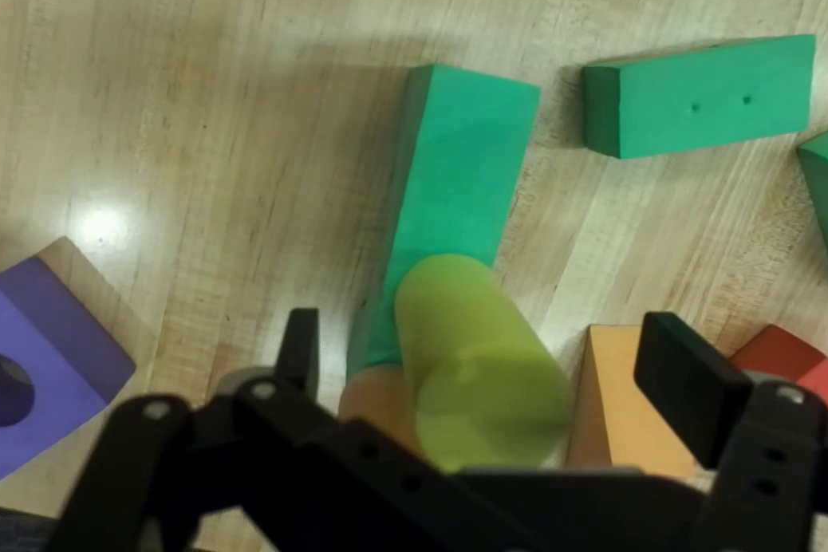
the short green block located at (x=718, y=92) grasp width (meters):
0.04
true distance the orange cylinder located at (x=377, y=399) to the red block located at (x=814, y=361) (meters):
0.21
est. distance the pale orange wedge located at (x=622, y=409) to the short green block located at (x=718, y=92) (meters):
0.15
